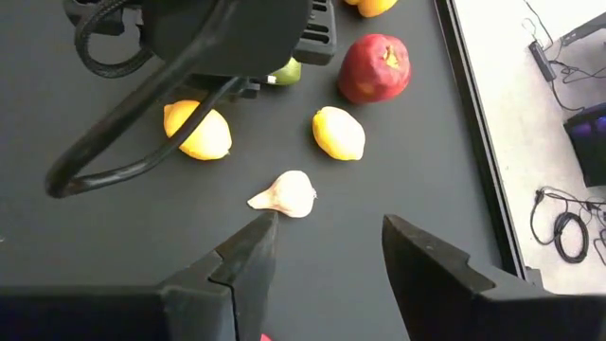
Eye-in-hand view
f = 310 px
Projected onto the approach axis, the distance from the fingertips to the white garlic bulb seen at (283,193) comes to 18.3 centimetres.
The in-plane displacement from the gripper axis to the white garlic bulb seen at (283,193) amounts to 3.2 centimetres to the left and 7.2 centimetres down.
